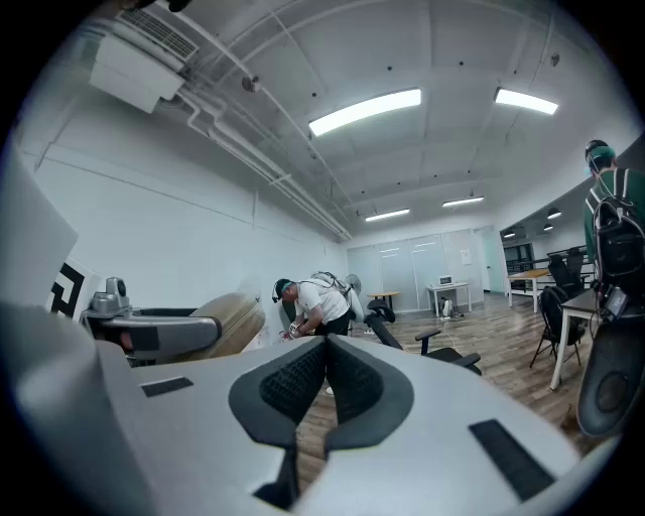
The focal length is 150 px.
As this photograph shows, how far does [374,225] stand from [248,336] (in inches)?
229.35

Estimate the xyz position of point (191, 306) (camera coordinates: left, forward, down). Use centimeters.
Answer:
(138.4, 128.8, 51.7)

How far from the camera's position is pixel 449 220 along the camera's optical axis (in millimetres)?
4336

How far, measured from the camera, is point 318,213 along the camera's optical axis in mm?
3550

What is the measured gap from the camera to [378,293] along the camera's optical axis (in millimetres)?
4867

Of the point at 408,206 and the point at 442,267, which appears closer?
the point at 442,267

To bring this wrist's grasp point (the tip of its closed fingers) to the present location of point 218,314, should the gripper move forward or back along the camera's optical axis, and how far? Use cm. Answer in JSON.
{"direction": "forward", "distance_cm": 2.8}

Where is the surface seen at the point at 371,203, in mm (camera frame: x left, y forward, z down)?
(-1623, 4945, -1861)

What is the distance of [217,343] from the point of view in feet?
0.388

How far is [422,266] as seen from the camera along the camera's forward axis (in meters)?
4.594

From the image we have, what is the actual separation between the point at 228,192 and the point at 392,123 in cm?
329.3

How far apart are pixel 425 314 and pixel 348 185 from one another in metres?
4.536

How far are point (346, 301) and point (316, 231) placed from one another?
9.675 feet

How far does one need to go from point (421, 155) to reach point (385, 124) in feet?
4.870

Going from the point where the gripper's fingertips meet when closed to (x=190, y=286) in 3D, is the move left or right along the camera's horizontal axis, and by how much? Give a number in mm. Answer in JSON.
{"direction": "left", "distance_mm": 1401}

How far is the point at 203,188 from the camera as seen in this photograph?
154.9cm

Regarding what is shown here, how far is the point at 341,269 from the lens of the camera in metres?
5.455

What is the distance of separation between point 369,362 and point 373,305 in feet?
3.734

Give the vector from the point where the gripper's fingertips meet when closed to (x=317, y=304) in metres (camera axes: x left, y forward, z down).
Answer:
(0.049, 1.378, 0.414)

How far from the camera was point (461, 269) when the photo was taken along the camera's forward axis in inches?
157.93

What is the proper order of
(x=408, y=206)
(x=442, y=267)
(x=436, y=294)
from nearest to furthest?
1. (x=436, y=294)
2. (x=442, y=267)
3. (x=408, y=206)

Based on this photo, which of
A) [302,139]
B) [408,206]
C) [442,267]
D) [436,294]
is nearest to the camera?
[302,139]

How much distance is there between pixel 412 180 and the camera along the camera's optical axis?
4.139 metres

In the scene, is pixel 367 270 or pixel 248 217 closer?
pixel 248 217

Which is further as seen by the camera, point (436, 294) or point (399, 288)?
point (399, 288)

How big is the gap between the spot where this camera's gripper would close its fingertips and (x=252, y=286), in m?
1.936

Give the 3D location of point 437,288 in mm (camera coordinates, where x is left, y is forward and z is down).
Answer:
(-3192, 3687, 867)
